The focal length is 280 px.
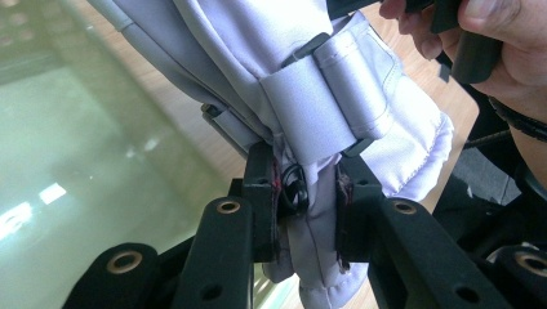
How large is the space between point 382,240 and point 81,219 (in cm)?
22.5

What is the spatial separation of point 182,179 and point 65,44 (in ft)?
0.555

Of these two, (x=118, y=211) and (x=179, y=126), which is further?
(x=179, y=126)

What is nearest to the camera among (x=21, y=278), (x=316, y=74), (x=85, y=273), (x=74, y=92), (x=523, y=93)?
(x=85, y=273)

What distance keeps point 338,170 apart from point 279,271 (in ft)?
0.130

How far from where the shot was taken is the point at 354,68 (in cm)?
7.9

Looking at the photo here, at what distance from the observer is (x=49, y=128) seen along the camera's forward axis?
22.8 centimetres

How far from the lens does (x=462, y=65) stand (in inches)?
7.76

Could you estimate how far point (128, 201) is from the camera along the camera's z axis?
22.9 cm

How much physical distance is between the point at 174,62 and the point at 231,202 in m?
0.052

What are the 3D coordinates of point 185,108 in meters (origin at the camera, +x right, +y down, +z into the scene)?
(-0.090, -0.047, 0.286)

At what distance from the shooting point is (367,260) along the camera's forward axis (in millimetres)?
83

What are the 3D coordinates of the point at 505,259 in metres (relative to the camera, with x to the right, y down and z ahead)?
(0.049, 0.022, 0.059)

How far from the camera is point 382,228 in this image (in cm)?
7.0

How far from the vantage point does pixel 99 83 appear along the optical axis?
0.857ft

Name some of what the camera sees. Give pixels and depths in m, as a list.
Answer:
- pale green plastic tray [78,160]: 0.227 m

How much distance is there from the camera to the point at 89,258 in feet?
0.667

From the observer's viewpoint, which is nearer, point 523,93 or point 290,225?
point 290,225
